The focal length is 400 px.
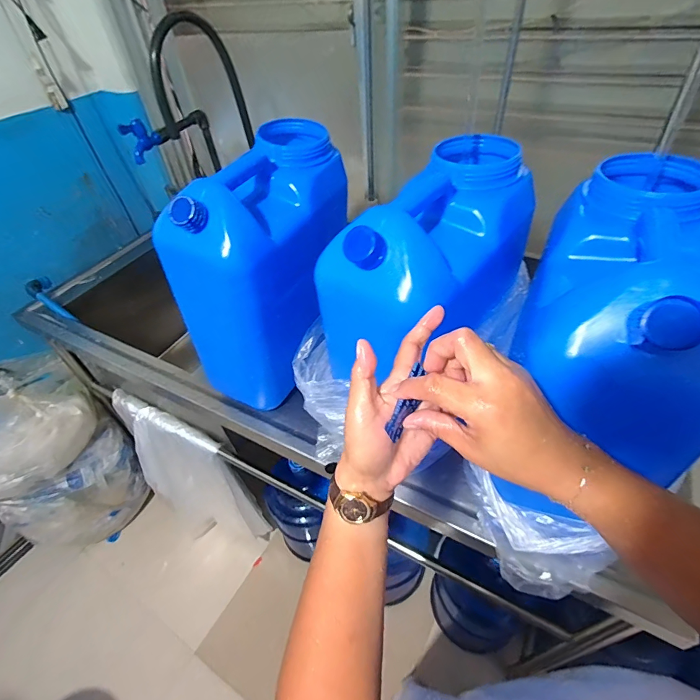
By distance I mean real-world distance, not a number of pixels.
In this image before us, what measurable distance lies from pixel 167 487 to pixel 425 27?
1.487m

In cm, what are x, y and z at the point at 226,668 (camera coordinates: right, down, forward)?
(-38.1, 98.4, 122.0)

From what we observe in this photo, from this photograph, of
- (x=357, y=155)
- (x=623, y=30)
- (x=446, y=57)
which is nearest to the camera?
(x=623, y=30)

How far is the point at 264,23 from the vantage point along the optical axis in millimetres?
1193

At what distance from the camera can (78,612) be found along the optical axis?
1448mm

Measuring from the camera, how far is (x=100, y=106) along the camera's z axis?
1.230 m

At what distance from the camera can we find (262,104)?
3.674 feet

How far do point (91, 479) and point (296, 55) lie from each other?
53.53 inches

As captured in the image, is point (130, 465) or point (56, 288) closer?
point (56, 288)

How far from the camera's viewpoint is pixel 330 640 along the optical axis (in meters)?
0.305

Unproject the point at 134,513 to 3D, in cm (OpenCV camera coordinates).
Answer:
(-81.3, 61.9, 149.3)

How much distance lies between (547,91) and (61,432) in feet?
5.149

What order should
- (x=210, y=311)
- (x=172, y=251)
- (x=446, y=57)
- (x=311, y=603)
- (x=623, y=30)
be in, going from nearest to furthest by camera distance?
1. (x=311, y=603)
2. (x=172, y=251)
3. (x=210, y=311)
4. (x=623, y=30)
5. (x=446, y=57)

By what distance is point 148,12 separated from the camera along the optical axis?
44.01 inches

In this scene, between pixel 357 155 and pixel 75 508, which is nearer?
pixel 357 155

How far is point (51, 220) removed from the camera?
1.281 meters

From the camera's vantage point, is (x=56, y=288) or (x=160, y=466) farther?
(x=160, y=466)

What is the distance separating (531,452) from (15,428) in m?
1.322

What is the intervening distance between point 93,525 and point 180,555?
0.345m

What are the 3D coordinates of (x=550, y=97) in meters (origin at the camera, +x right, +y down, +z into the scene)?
(0.467, -0.588, 0.922)

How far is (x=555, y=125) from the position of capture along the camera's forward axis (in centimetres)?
94.7

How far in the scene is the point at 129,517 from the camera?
1.478m

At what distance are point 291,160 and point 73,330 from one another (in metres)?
0.777
